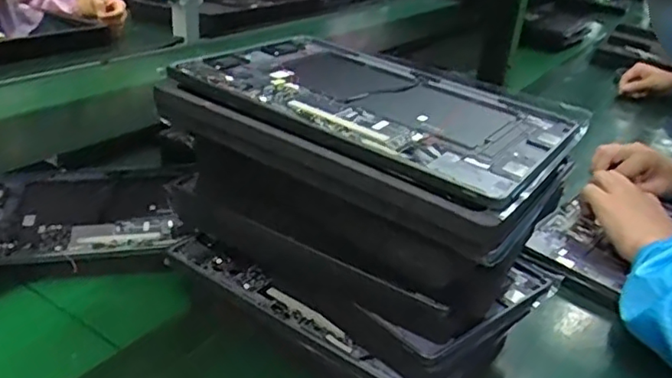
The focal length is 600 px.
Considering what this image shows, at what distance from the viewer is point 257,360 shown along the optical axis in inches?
17.53

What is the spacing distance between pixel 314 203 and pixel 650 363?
12.62 inches

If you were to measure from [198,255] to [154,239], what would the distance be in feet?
0.266

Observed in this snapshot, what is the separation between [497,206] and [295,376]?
207mm

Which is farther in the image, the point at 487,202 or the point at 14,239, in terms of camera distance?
the point at 14,239

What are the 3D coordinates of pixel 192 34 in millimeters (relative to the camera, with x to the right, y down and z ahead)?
(-288, -311, 1196)

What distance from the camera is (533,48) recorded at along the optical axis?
98.6 centimetres

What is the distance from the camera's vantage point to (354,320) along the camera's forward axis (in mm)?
448

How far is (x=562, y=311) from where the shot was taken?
1.840ft

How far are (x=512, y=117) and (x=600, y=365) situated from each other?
9.23 inches

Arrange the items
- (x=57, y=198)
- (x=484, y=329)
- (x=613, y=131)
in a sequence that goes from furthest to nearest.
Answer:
(x=613, y=131)
(x=57, y=198)
(x=484, y=329)

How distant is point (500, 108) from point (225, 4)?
3.662ft

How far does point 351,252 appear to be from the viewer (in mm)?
428

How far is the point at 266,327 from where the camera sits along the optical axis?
45.8cm

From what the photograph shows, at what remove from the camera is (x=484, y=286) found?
0.386 metres

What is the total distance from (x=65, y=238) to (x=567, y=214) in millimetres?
520

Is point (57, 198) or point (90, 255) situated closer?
point (90, 255)

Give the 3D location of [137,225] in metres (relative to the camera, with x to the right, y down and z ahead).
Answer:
(-0.196, 0.036, 0.588)

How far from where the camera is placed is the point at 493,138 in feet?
1.331

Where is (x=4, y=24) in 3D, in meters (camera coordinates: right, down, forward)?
(-0.746, -0.372, 1.344)

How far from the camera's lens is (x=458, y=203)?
32.4 centimetres

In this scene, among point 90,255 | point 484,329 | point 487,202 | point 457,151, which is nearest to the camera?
point 487,202

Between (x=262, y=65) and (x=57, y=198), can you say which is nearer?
(x=262, y=65)
